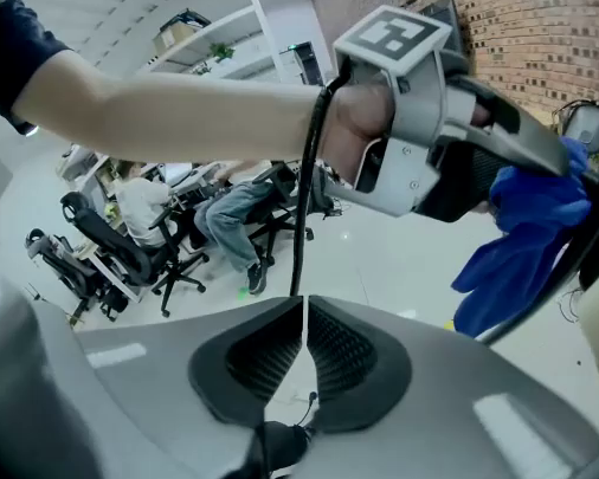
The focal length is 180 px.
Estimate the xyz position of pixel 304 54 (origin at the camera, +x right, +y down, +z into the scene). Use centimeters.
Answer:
(12.8, -567.5, 387.0)

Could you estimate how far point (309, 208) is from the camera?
66.41 inches

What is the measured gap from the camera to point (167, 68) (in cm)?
107.3

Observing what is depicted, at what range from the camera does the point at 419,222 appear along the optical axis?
3.794 feet

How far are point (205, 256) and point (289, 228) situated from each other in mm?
925

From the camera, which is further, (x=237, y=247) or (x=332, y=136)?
(x=237, y=247)

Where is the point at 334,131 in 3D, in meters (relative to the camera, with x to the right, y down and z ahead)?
(0.028, -0.086, 0.127)

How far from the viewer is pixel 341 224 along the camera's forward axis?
1.457 meters

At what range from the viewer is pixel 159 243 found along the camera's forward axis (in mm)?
1255

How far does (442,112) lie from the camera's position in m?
0.076

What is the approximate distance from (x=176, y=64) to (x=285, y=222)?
203.4 centimetres

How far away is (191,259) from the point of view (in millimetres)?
1635

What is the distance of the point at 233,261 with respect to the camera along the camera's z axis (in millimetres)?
1237

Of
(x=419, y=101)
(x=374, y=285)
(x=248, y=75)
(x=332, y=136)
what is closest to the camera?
(x=419, y=101)

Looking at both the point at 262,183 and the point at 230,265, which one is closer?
the point at 262,183

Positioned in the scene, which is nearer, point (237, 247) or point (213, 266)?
point (237, 247)

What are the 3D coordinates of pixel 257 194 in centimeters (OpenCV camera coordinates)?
(-26.6, -27.9, 109.1)

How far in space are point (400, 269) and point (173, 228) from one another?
169.4 centimetres

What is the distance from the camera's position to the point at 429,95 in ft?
0.236

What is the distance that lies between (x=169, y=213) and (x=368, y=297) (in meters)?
1.494

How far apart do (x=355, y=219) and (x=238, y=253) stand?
0.944m

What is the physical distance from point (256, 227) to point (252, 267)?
0.467 meters

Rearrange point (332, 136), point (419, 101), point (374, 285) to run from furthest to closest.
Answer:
point (374, 285)
point (332, 136)
point (419, 101)
